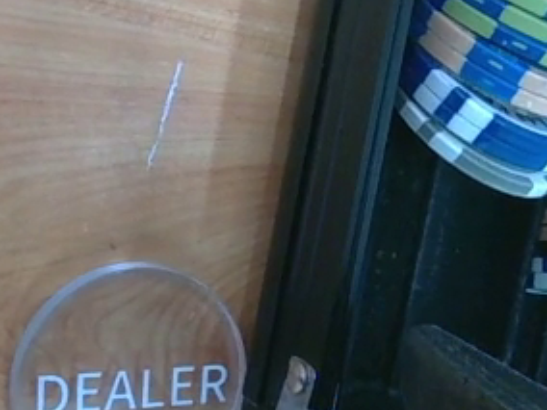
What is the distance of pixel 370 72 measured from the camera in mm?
153

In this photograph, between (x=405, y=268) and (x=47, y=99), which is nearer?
(x=47, y=99)

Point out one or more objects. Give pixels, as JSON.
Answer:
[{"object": "clear DEALER button", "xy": [130, 384]}]

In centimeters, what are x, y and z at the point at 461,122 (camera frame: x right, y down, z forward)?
(3.3, -1.5, 15.6)

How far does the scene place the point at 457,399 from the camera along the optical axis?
0.404 ft

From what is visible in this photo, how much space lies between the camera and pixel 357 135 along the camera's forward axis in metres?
0.155

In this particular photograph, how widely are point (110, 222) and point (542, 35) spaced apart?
0.088m

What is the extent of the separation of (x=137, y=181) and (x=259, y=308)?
0.131 ft

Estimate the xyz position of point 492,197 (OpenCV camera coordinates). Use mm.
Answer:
(48, -2, 193)

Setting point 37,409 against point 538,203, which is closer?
point 37,409

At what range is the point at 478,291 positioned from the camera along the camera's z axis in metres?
0.196

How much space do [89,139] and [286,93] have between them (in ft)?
0.146

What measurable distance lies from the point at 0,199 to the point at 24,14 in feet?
0.115

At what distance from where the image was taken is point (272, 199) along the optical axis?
182mm

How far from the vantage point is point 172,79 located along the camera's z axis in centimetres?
16.8

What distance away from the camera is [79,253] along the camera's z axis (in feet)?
0.533

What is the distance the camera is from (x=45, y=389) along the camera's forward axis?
0.160 metres
